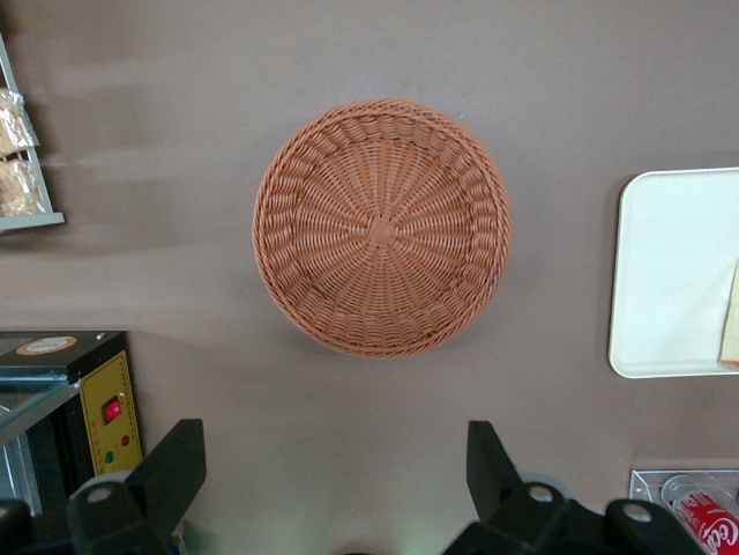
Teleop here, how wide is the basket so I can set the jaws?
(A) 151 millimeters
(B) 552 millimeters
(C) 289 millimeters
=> (C) 289 millimeters
